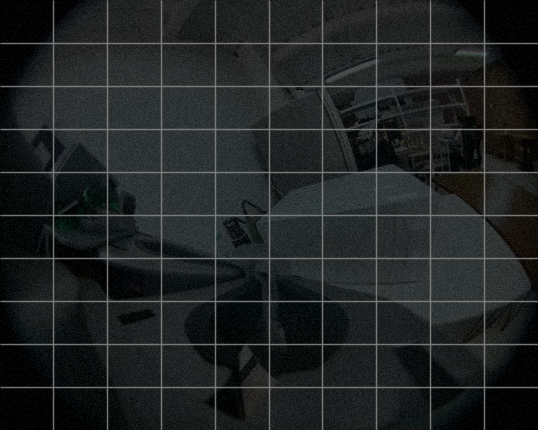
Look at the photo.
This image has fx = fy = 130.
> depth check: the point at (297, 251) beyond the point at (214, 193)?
Nope.
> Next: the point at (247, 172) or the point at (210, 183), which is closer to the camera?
The point at (210, 183).
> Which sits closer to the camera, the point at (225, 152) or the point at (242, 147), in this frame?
The point at (225, 152).
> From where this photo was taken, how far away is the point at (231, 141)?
0.794 metres.
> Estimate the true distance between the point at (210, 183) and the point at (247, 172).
0.308 metres.
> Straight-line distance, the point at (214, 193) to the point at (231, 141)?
0.417 metres.
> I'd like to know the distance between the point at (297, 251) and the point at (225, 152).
0.733 metres.
